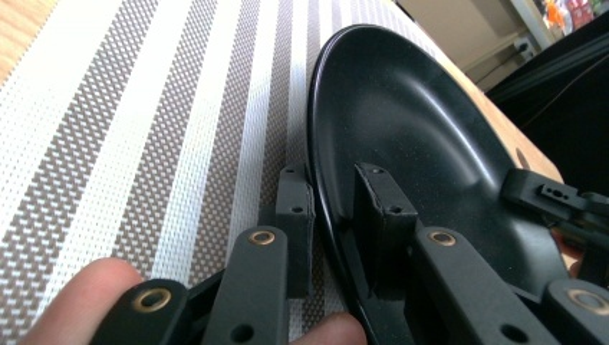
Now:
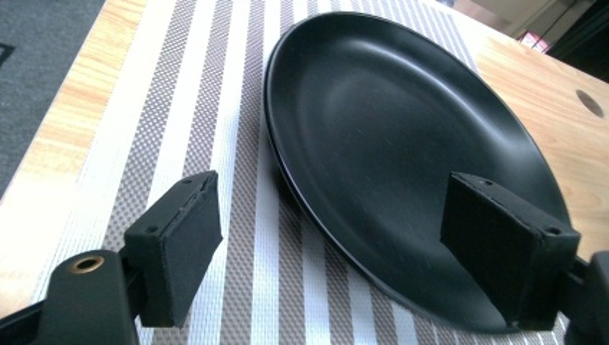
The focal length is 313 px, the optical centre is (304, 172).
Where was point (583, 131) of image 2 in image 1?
hidden
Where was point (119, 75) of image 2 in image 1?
[40, 32]
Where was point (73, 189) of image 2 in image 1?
out of view
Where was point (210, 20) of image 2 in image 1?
out of view
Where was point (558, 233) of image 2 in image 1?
on the gripper
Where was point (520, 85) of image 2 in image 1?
hidden
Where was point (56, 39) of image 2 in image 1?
out of view
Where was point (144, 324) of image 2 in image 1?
on the gripper
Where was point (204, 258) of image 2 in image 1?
on the gripper
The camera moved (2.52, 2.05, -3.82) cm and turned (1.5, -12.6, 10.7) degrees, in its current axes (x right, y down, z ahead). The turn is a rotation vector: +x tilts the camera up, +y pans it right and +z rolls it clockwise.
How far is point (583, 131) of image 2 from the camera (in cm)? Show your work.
Same point in image 1: hidden, so can't triangulate
Depth by eye ≈ 36.1 cm
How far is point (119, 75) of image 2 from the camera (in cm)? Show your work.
Same point in image 1: (40, 32)
Lens distortion: small
With the camera's turn undone = (40, 32) rotated by (-1.5, 12.6, -10.7) degrees = (126, 99)
Disparity in y = 99 − 75 = 24 px
Pixels from centre = 99 − 172 = -73 px
Depth = (focal length × move down − pixels from centre × move ahead) ÷ disparity = (313 × 2.05 − (-73) × (-3.82)) ÷ 24 = (641.65 − 278.86) ÷ 24 = 362.79 ÷ 24 = 15.1 cm
